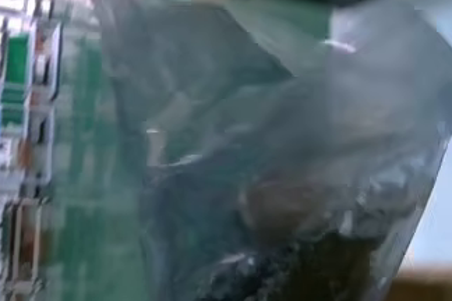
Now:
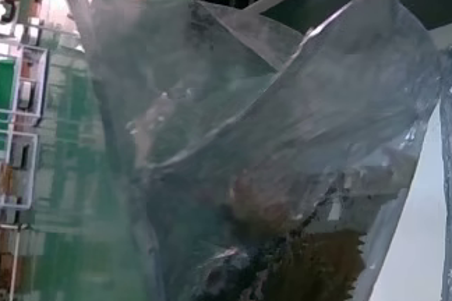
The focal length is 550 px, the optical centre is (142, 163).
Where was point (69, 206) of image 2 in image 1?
[88, 179]
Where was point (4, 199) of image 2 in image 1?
[24, 175]
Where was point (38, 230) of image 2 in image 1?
[58, 204]
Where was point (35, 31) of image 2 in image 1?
[47, 4]
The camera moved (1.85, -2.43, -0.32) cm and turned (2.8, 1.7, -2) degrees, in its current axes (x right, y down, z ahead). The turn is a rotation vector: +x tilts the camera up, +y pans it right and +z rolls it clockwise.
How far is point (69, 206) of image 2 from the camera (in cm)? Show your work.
Match in image 1: (88, 179)
Lens distortion: small
Corrected for the turn = (88, 179) rotated by (-2.8, -1.7, 2) degrees = (70, 204)
Shift in y = 204 − 206 = -2 px, too small to triangulate
Estimated depth ≈ 477.4 cm
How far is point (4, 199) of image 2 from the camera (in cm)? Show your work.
Match in image 1: (24, 175)
Lens distortion: small
Corrected for the turn = (24, 175) rotated by (-2.8, -1.7, 2) degrees = (6, 198)
Shift in x = 6 − 4 = 2 px, too small to triangulate
Estimated depth ≈ 605.2 cm
